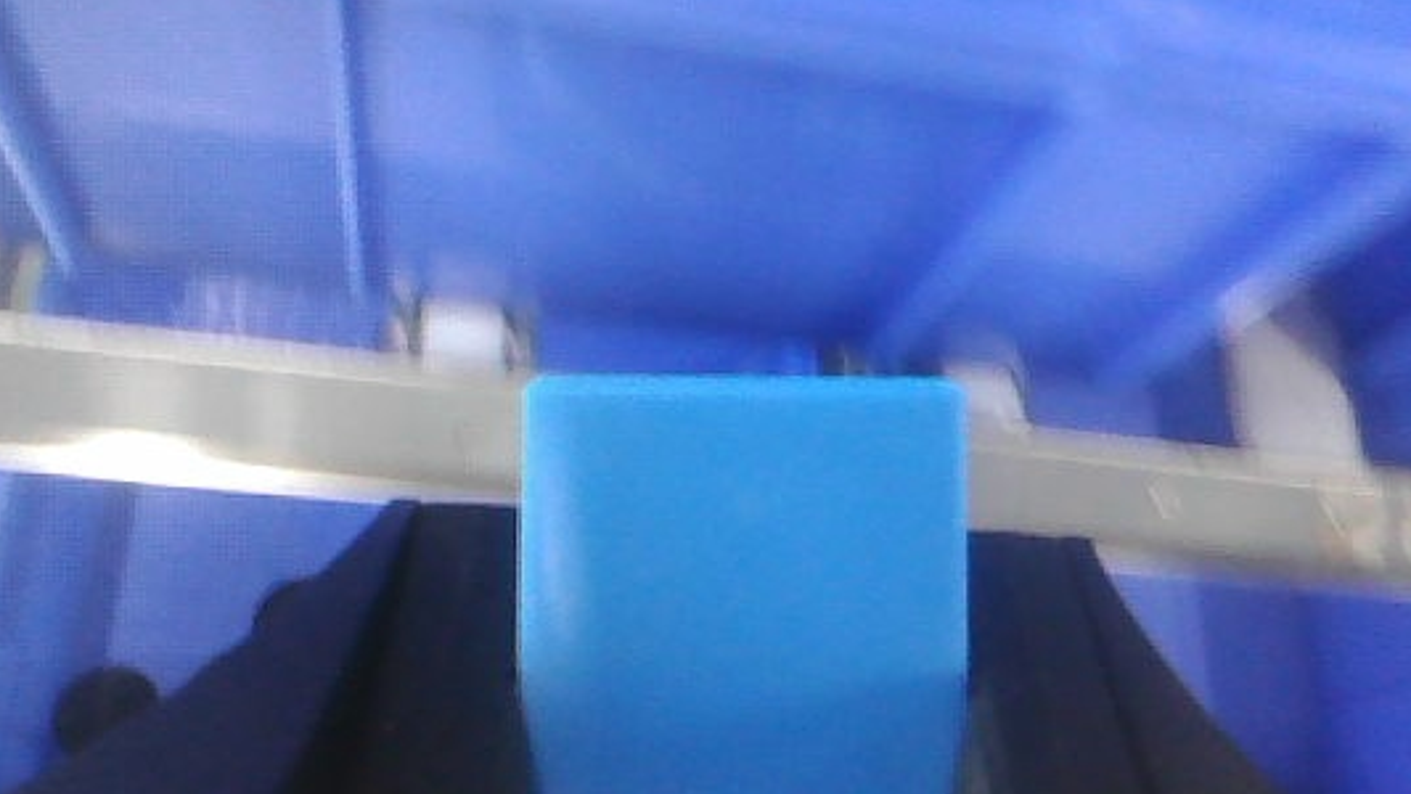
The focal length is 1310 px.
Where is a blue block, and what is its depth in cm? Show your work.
Position in the image: (747, 557)
Edge pixels: (522, 610), (964, 610)
Size in pixels = 964 − 522 = 442 px
True size ≈ 3.3 cm
Distance = focal length × true size / size in pixels = 1310 × 3.3 / 442 = 9.8 cm
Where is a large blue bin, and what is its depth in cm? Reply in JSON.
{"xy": [713, 62], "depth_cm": 22.3}
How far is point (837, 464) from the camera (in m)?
0.097
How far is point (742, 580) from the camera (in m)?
0.096
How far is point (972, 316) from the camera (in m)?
0.367
